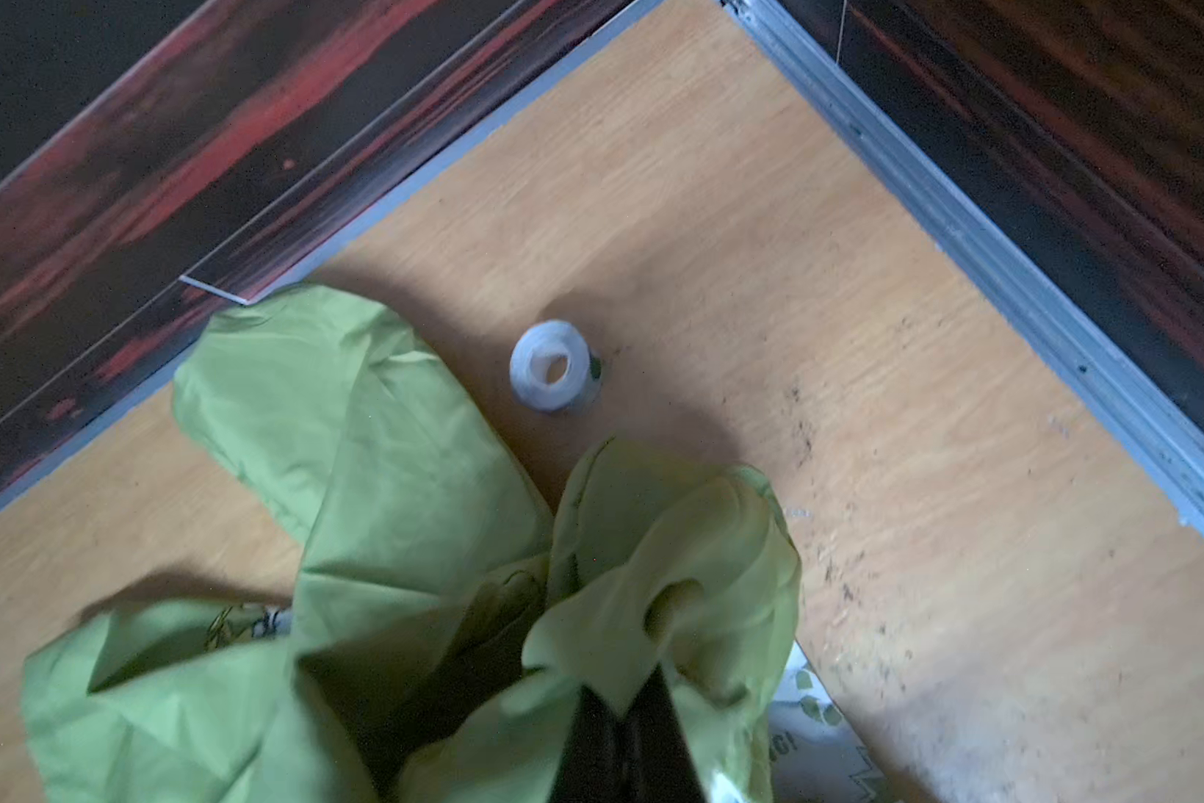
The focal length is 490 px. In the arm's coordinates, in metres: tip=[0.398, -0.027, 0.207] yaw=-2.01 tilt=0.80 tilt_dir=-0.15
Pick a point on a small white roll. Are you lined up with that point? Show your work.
Small white roll: pixel (552, 345)
Where the gripper would land if lowered straight down: (712, 581)
Error right in the picture ~ -0.088 m
Error up in the picture ~ 0.132 m
Picture right, in the arm's axes = (cos(yaw), sin(yaw)) = (cos(-2.01), sin(-2.01)) = (-0.425, -0.905)
Picture up, in the arm's axes = (-sin(yaw), cos(yaw)) = (0.905, -0.425)
Move = error right * picture right + error up * picture up = -0.088 * (-0.425, -0.905) + 0.132 * (0.905, -0.425) = (0.157, 0.024) m
New position = tip + move = (0.398, -0.027) + (0.157, 0.024) = (0.555, -0.003) m
Length of the move = sqrt(0.157**2 + 0.024**2) = 0.159 m
Lined up (within 0.02 m)? 0.159 >= 0.02, so no
